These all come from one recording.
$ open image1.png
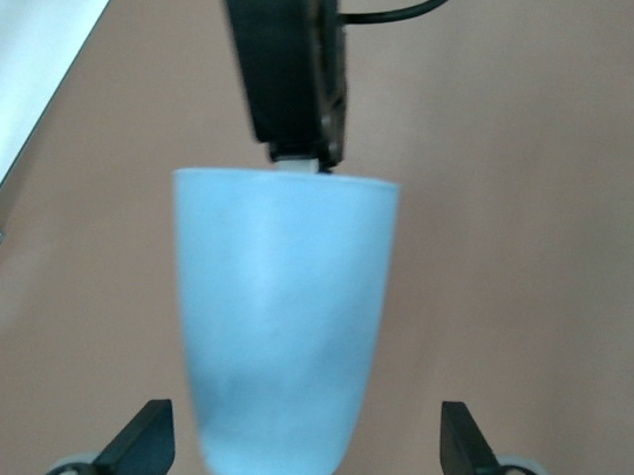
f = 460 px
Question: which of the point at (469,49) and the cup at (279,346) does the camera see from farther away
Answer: the point at (469,49)

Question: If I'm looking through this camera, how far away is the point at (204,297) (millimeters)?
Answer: approximately 187 mm

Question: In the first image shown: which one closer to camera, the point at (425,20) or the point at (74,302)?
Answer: the point at (74,302)

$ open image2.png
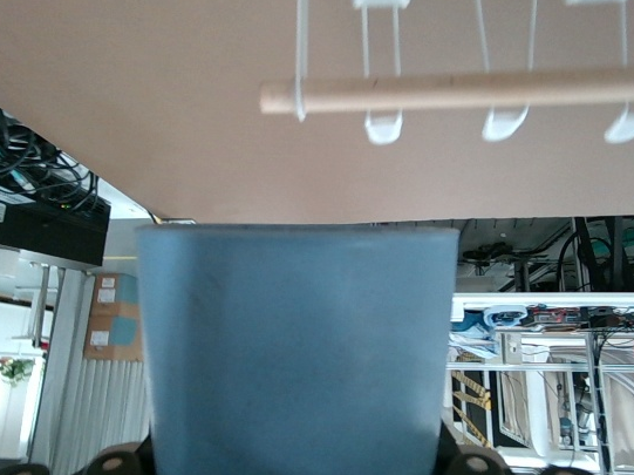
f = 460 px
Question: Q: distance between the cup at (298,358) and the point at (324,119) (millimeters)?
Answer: approximately 488 mm

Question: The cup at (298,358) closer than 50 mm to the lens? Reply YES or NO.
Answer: NO

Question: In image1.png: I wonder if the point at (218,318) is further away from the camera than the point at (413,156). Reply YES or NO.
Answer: NO

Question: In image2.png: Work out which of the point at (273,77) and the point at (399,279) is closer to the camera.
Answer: the point at (399,279)

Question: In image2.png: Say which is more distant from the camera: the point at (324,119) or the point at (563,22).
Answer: the point at (324,119)

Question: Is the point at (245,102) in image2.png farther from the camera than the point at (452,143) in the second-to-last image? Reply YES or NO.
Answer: NO

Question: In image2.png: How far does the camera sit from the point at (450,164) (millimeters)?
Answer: approximately 650 mm

